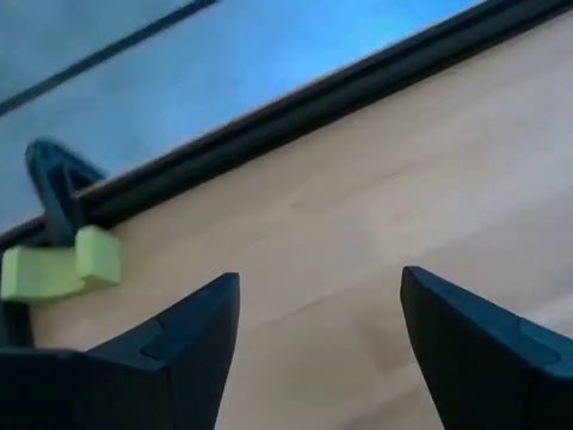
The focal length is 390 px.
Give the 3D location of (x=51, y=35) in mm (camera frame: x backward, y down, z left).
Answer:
(-1653, -793, 1036)

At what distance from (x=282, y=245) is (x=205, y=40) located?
56.93 inches

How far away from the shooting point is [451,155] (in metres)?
0.24

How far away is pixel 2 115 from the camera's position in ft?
5.07

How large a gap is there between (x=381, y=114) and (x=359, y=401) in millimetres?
173

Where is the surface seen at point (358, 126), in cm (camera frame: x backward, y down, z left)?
(-25.5, -5.8, -4.7)

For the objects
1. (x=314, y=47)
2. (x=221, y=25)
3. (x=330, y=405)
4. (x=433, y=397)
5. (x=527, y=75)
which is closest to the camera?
(x=433, y=397)

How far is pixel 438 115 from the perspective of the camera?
24.7 cm

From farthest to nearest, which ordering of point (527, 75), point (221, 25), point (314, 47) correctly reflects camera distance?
point (221, 25)
point (314, 47)
point (527, 75)

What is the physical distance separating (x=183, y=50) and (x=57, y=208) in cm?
141.2

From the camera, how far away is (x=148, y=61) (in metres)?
1.49

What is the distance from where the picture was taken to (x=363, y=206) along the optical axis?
0.776 feet

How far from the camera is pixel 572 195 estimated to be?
0.22m

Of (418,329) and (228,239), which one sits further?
(228,239)

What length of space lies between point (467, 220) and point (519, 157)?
5.0 cm

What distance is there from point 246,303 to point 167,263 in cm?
6.0

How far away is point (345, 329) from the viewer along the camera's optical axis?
0.705 feet

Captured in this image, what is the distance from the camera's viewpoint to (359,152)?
0.25m

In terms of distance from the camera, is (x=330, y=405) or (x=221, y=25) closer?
(x=330, y=405)

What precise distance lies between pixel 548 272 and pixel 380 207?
3.66 inches

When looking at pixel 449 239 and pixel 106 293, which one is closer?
pixel 449 239

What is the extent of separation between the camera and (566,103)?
0.23 m

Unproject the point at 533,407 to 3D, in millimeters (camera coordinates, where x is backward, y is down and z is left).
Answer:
(-58, 29, -37)
